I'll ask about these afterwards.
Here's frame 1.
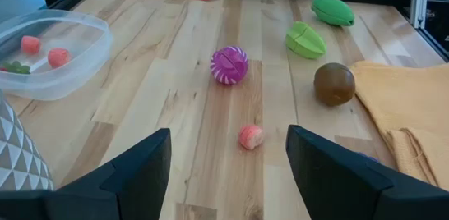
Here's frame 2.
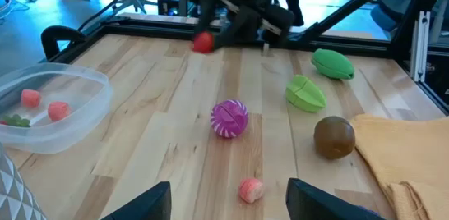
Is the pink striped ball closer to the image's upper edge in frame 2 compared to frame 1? No
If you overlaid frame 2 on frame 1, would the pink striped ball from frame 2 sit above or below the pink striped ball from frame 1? Below
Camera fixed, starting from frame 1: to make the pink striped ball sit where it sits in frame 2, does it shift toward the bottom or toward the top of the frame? Toward the bottom
